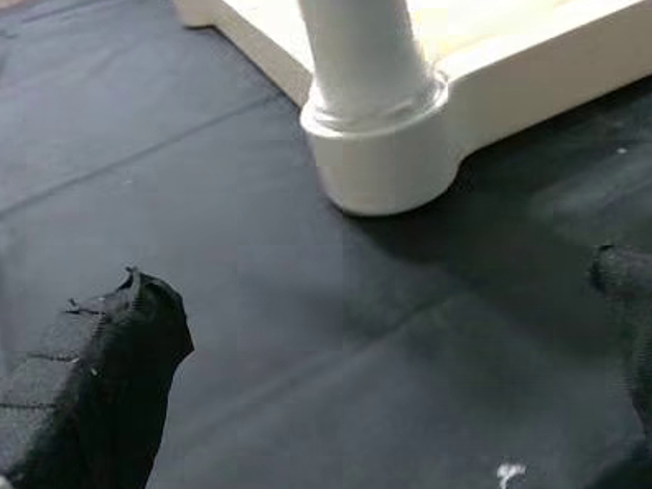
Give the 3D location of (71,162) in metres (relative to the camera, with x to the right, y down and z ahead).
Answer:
(-0.128, -0.042, 0.348)

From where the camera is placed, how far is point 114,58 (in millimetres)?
477

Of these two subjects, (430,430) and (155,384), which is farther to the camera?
(430,430)

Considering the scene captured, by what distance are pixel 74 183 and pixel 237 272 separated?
5.23 inches

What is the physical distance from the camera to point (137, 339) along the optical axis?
8.8 centimetres

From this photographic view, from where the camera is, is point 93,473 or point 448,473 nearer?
point 93,473

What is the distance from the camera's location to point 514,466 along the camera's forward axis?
149 millimetres

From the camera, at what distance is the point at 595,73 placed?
0.823ft

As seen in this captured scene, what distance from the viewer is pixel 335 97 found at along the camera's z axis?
0.215 metres

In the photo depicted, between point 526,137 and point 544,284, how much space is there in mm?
86

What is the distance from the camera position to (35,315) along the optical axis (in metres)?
0.245

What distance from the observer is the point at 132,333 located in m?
0.087

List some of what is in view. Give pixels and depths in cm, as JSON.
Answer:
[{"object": "corner socket", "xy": [384, 145], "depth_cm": 21.5}]

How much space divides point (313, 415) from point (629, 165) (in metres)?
0.138

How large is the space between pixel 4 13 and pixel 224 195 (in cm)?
57.8

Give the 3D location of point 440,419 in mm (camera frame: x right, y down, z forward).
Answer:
(28, 42, 164)

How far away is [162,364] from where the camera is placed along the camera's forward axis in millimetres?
96

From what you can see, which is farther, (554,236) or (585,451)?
(554,236)
